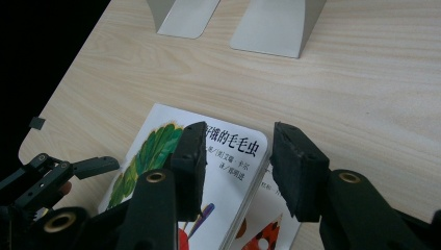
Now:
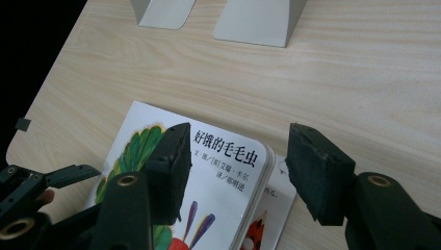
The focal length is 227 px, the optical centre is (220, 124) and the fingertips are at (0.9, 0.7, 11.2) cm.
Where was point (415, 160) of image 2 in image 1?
[417, 161]
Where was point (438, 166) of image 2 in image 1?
[437, 165]
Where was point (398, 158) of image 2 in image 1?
[402, 159]
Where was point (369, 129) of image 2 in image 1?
[375, 133]
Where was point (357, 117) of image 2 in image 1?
[364, 121]
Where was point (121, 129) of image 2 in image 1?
[140, 130]
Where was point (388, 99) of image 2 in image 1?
[392, 106]
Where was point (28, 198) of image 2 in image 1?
[55, 184]
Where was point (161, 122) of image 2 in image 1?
[175, 120]
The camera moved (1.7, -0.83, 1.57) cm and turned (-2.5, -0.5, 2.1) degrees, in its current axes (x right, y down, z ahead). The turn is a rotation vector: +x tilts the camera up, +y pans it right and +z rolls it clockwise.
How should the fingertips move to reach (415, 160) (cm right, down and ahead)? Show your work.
Match in image 1: (417, 161)
Lens distortion: small
Without the rotation = (417, 161) rotated by (2.5, 0.5, -2.1) degrees = (420, 144)
Shift in y = 144 − 160 = -16 px
Pixels from centre = 144 − 124 = 20 px
Depth = (focal length × move down − pixels from centre × move ahead) ÷ shift = (227 × (-0.83) − 20 × 1.57) ÷ (-16) = (-188.41 − 31.4) ÷ (-16) = -219.81 ÷ (-16) = 13.7 cm
Right of the camera = (x − centre x) × depth ÷ focal length = (415 − 220) × 13.7 ÷ 227 = 11.8 cm
Down from the camera = (y − centre y) × depth ÷ focal length = (160 − 124) × 13.7 ÷ 227 = 2.2 cm
Offset = (right, down, depth) − fingertips = (11.8, 2.2, 13.7) − (0.9, 0.7, 11.2) = (10.9, 1.5, 2.5) cm
Between the fingers? no
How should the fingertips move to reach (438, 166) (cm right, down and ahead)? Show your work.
Match in image 1: (437, 165)
Lens distortion: small
Without the rotation = (437, 165) rotated by (2.5, 0.5, -2.1) degrees = (441, 147)
Shift in y = 147 − 166 = -19 px
Pixels from centre = 147 − 124 = 23 px
Depth = (focal length × move down − pixels from centre × move ahead) ÷ shift = (227 × (-0.83) − 23 × 1.57) ÷ (-19) = (-188.41 − 36.11) ÷ (-19) = -224.52 ÷ (-19) = 11.8 cm
Right of the camera = (x − centre x) × depth ÷ focal length = (438 − 220) × 11.8 ÷ 227 = 11.3 cm
Down from the camera = (y − centre y) × depth ÷ focal length = (166 − 124) × 11.8 ÷ 227 = 2.2 cm
Offset = (right, down, depth) − fingertips = (11.3, 2.2, 11.8) − (0.9, 0.7, 11.2) = (10.4, 1.5, 0.6) cm
Between the fingers? no
